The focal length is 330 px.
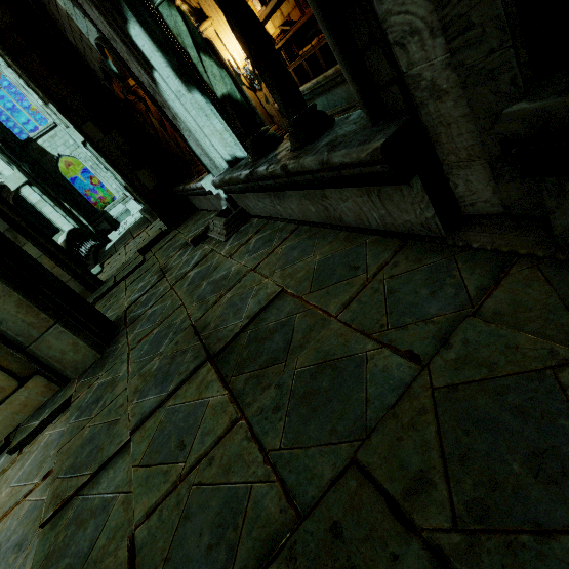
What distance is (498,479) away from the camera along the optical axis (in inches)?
39.5

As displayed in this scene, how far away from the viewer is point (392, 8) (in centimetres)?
128

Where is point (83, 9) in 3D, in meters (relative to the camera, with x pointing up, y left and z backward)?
(3.45, 2.52, -4.02)

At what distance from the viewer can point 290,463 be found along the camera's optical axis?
152cm

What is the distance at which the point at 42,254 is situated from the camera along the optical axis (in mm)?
7405

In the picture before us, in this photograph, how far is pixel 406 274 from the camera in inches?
78.9

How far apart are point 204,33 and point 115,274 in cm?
635

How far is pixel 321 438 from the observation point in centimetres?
152

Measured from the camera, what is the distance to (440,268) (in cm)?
187

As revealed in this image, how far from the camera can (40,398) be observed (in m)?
4.31

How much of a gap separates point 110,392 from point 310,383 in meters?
2.50

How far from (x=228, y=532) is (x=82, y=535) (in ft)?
4.03

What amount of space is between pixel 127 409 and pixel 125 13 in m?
4.01

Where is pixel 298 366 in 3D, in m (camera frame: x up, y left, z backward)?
(-0.48, -0.09, -1.95)

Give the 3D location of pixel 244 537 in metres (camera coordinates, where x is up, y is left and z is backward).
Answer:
(-1.07, 0.17, -1.44)

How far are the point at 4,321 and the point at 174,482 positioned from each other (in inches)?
130

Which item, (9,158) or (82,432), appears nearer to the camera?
(82,432)

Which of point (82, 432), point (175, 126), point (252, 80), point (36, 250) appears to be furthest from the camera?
point (252, 80)

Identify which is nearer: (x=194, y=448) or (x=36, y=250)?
(x=194, y=448)

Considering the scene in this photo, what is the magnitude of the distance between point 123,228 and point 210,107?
19733 mm

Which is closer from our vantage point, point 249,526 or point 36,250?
point 249,526

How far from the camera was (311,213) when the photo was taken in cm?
315

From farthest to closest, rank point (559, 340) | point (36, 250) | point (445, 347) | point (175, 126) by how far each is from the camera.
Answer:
point (36, 250) → point (175, 126) → point (445, 347) → point (559, 340)
